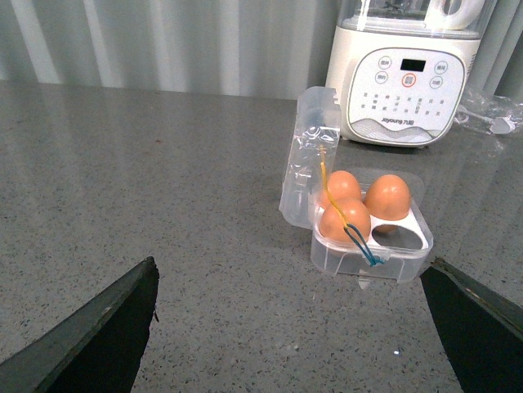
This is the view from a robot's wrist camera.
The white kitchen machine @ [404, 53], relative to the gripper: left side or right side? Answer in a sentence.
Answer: I'm going with right.
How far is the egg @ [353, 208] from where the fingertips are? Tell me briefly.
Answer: Something like 186 mm.
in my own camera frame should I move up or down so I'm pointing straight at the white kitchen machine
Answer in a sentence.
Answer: It's up.
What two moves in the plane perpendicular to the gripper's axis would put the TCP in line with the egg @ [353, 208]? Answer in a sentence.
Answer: Go 69 mm to the right and 73 mm down.
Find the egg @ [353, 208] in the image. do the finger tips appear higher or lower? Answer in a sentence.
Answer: In the image, the finger tips appear lower than the egg @ [353, 208].
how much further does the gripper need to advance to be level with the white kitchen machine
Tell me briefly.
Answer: Still 406 mm.
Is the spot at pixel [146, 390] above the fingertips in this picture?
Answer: No.
